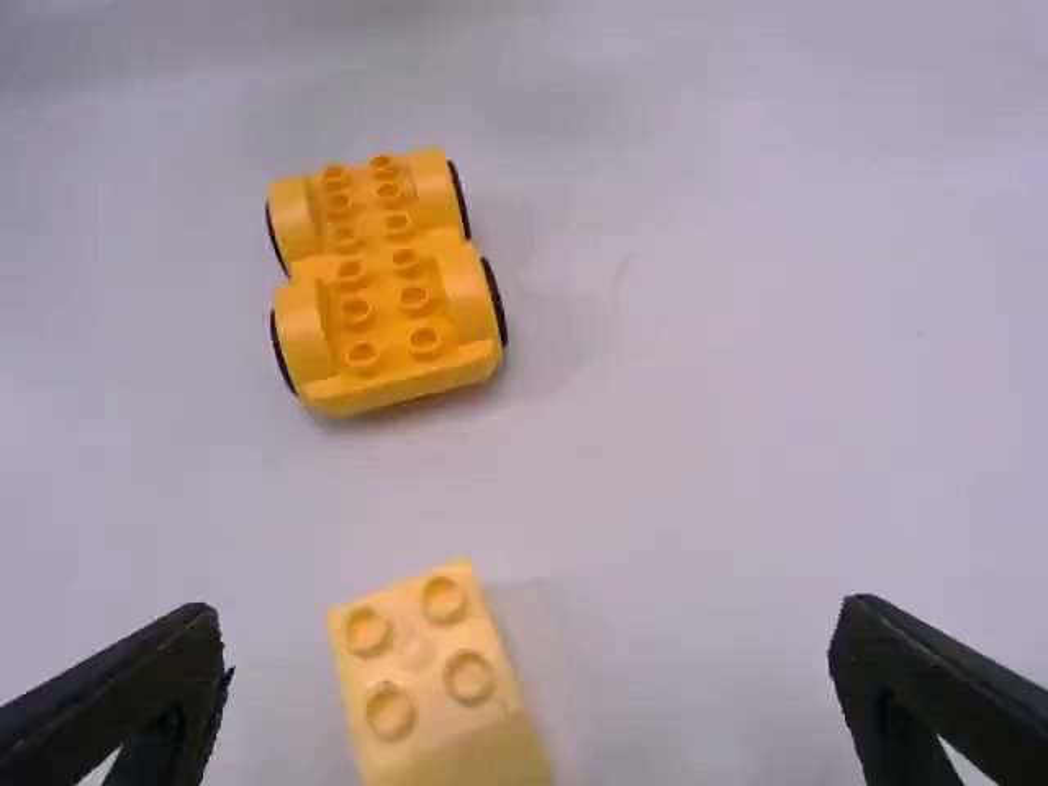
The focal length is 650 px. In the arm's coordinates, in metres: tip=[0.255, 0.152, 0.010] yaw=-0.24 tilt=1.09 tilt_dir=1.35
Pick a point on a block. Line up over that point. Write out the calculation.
Block: pixel (429, 678)
Spot straight below the gripper: (542, 708)
Gap right in the image ≈ -0.021 m
Gap up in the image ≈ 0.001 m
Image right, in the arm's axes = (cos(yaw), sin(yaw)) = (cos(-0.24), sin(-0.24)) = (0.971, -0.238)
Image up, in the arm's axes = (-sin(yaw), cos(yaw)) = (0.238, 0.971)
Move = gap right × image right + gap up × image up = -0.021 × (0.971, -0.238) + 0.001 × (0.238, 0.971) = (-0.020, 0.006) m
Target = tip + move = (0.255, 0.152) + (-0.020, 0.006) = (0.235, 0.158) m
Length of the move = √((-0.020)² + 0.006²) = 0.021 m
Already lined up (within 0.02 m)? 0.021 ≥ 0.02, so no
